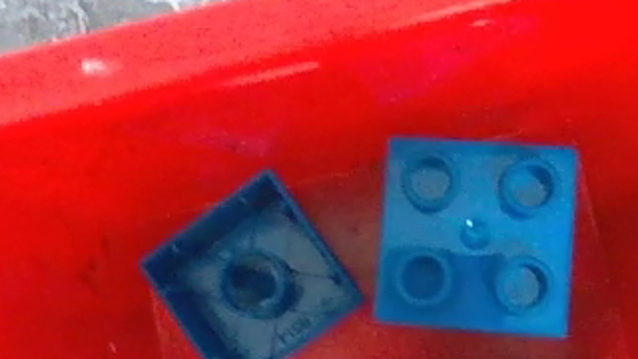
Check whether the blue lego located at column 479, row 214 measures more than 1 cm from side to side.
yes
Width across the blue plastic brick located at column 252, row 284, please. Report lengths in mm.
31 mm
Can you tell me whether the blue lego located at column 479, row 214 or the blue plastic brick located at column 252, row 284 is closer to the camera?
the blue lego
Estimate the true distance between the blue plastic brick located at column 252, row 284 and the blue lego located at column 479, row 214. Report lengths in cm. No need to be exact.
5 cm
